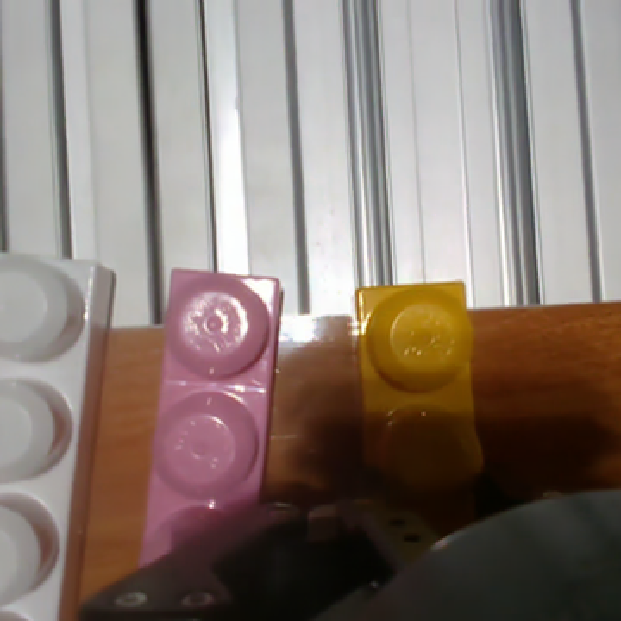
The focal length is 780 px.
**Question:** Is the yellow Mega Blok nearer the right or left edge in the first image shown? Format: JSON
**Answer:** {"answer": "right"}

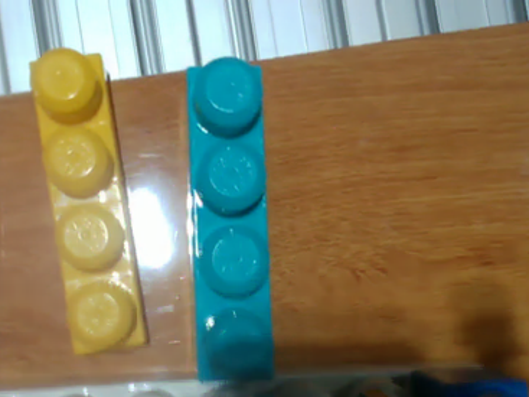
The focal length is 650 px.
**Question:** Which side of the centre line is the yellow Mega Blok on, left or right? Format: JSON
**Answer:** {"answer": "left"}

